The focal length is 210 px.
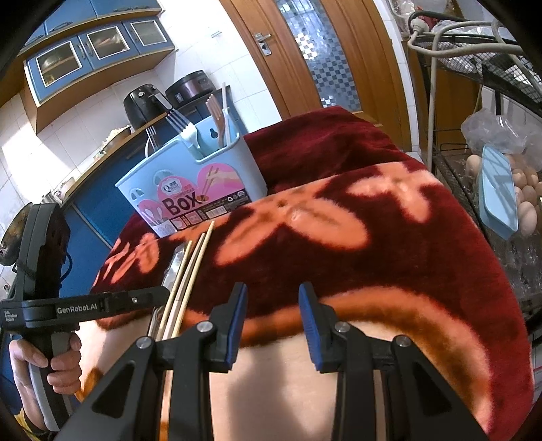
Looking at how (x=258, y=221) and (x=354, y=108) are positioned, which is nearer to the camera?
(x=258, y=221)

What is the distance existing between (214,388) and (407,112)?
1510 millimetres

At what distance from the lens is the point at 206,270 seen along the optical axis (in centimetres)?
18.9

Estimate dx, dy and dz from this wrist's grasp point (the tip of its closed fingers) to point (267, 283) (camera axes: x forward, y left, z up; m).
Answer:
(0.021, 0.004, 0.001)

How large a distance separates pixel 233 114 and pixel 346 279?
1484 millimetres

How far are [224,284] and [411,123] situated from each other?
4.782 feet

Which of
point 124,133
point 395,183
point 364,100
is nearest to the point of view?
point 395,183

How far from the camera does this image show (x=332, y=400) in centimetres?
7.8

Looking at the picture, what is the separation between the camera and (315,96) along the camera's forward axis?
1106mm

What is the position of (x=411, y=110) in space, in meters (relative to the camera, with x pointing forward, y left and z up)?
(0.910, -0.880, 0.789)

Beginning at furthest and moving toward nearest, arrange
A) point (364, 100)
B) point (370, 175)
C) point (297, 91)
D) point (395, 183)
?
point (297, 91) → point (364, 100) → point (370, 175) → point (395, 183)

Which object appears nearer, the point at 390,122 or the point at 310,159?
the point at 310,159

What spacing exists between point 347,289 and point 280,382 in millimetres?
70

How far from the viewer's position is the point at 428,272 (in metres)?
0.10

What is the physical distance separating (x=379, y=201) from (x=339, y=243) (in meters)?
0.06

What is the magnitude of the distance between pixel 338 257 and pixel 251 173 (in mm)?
148

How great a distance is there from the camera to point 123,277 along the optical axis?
257mm

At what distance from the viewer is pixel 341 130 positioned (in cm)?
26.8

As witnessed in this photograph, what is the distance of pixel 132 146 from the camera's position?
661 mm

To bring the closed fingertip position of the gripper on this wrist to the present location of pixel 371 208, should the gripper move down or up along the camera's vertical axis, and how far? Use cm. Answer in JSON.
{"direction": "up", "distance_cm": 5.9}

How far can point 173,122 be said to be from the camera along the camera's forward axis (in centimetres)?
22.5

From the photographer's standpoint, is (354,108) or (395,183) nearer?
(395,183)

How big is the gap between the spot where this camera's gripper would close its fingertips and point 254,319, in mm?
25

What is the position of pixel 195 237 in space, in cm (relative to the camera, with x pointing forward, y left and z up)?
(23.9, 9.2, -0.2)

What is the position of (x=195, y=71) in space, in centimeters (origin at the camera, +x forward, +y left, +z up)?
(96.6, 49.0, 105.9)

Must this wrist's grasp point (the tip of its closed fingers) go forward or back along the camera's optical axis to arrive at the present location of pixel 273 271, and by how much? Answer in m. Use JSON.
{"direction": "forward", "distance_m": 0.027}

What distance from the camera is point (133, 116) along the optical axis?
86.6 centimetres
